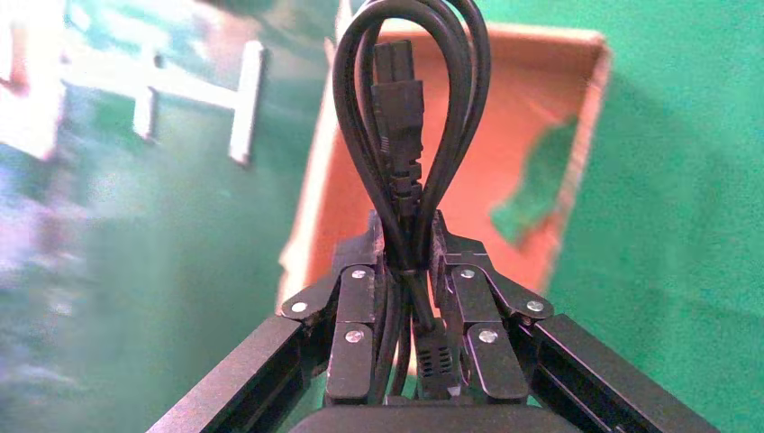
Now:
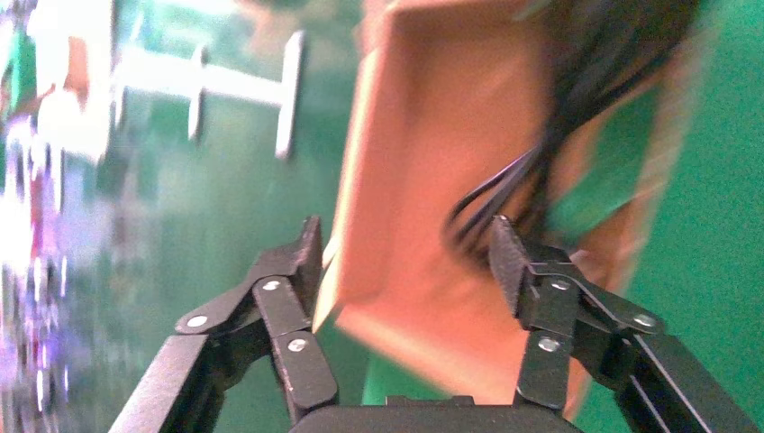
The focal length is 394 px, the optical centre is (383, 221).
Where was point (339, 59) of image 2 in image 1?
[302, 70]
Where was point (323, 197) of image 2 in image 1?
[279, 203]
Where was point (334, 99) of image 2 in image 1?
[292, 109]
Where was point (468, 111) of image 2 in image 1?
hidden
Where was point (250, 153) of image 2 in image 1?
[204, 158]
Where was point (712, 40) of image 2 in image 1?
[618, 81]
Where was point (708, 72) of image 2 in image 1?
[615, 107]
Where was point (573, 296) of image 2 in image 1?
on the gripper
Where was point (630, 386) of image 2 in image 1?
on the gripper
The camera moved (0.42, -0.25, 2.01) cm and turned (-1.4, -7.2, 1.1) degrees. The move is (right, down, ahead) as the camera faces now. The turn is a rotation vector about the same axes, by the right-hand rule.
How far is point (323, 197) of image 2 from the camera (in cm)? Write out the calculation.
In image 1: (279, 203)
Lens distortion: small
Corrected for the turn = (279, 203) rotated by (1.4, 7.2, -1.1) degrees = (330, 195)
Disparity in x = 330 - 323 = 7 px, too small to triangulate
Depth by eye ≈ 45.5 cm
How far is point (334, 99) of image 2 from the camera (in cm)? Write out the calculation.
In image 1: (292, 109)
Lens distortion: small
Corrected for the turn = (292, 109) rotated by (1.4, 7.2, -1.1) degrees = (340, 102)
Disparity in x = 340 - 334 = 6 px, too small to triangulate
Depth by eye ≈ 43.1 cm
